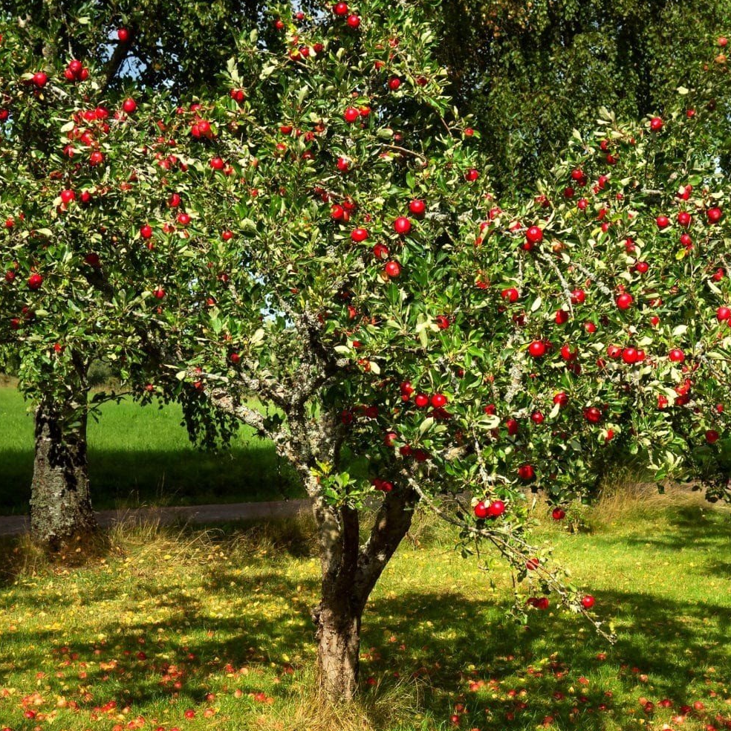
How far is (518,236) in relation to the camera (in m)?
5.13

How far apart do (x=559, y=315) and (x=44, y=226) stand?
343 cm

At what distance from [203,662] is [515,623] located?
3580 millimetres

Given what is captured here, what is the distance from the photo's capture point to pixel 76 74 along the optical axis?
5610mm

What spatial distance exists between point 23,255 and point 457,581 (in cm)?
794

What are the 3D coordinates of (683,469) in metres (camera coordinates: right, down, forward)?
(2.25, 0.74, 5.87)

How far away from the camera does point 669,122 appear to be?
6559 mm

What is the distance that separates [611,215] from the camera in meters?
5.29

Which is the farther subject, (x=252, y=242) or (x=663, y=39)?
(x=663, y=39)

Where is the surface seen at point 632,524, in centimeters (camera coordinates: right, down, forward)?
(510, 305, 1585)

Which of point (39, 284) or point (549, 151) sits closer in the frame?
point (39, 284)

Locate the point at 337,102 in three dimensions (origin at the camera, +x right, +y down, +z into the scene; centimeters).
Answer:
(-18, -172, 543)

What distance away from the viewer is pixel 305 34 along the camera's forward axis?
6103 millimetres

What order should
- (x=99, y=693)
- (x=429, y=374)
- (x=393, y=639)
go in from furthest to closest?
(x=393, y=639), (x=99, y=693), (x=429, y=374)

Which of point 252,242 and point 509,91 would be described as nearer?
point 252,242

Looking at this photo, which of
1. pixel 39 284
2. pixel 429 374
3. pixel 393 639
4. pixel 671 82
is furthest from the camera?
pixel 671 82

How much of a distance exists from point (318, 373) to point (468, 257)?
126cm

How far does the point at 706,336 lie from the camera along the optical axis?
448cm

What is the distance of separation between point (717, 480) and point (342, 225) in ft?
11.8

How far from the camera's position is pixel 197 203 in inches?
210

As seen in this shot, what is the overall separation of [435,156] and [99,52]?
604 cm

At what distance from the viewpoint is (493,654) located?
838 cm

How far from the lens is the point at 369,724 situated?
20.3 feet
